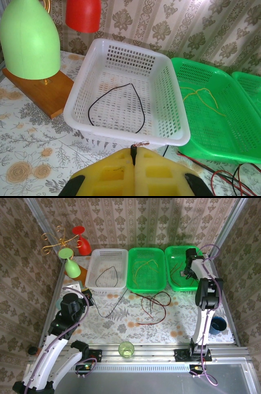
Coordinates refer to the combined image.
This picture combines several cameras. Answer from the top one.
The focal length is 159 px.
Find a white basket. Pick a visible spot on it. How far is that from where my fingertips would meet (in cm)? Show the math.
Where the fingertips would meet: pixel (134, 156), depth ≈ 9.4 cm
White basket: pixel (80, 88), depth ≈ 35.8 cm
Ahead = object depth - fingertip depth = 35.8 - 9.4 = 26.4 cm
Right of the fingertips ≈ -11.8 cm
Down from the fingertips ≈ -5.7 cm
Total distance = sqrt(ahead^2 + right^2 + down^2) = sqrt(26.4^2 + (-11.8)^2 + (-5.7)^2) = 29.5 cm
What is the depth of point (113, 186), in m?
0.06
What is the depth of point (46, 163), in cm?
32.4
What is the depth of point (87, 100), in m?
0.42
